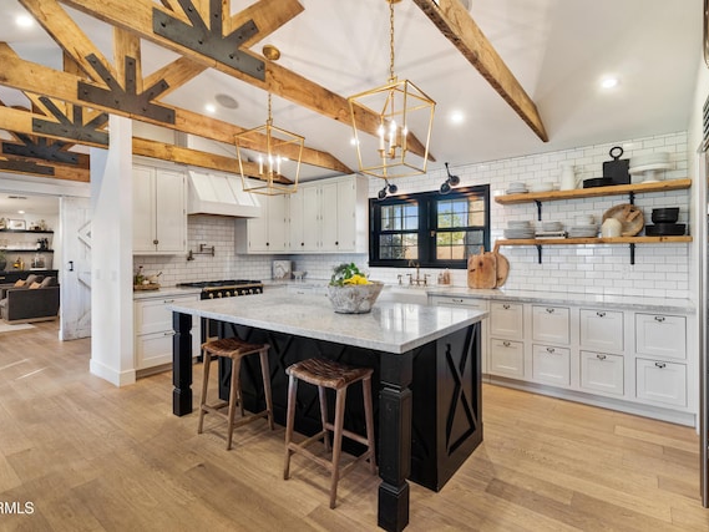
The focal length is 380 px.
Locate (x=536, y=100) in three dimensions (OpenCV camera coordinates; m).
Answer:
(1.64, -1.50, 3.52)

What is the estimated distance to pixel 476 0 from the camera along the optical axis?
2.59 m

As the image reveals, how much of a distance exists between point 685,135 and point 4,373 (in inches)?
292

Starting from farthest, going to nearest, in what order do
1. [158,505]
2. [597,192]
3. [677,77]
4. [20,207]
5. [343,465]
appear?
[20,207] → [597,192] → [677,77] → [343,465] → [158,505]

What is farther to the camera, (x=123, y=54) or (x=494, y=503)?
(x=123, y=54)

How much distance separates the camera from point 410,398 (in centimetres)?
192

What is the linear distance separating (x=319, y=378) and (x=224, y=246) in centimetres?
425

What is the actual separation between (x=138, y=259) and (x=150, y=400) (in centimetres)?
216

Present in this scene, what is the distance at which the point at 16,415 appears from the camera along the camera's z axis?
10.3 ft

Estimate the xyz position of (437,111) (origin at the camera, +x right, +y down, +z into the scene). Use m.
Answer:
(0.85, -1.57, 3.94)

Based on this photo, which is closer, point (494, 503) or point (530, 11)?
point (494, 503)

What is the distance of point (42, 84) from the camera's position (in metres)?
2.75

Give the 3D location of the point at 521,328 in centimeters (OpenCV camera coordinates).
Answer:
(163, 61, 380)

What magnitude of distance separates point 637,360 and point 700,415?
1392mm

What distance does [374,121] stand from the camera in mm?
4148

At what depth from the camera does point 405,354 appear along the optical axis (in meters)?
1.87

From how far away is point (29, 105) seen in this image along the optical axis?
4.98 metres

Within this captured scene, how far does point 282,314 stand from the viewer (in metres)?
2.55

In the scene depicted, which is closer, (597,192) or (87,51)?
(87,51)

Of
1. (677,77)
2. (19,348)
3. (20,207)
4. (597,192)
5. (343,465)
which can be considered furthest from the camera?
(20,207)

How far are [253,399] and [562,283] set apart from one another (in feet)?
11.0

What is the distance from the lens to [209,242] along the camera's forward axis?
5683 millimetres

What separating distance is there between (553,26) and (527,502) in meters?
3.06
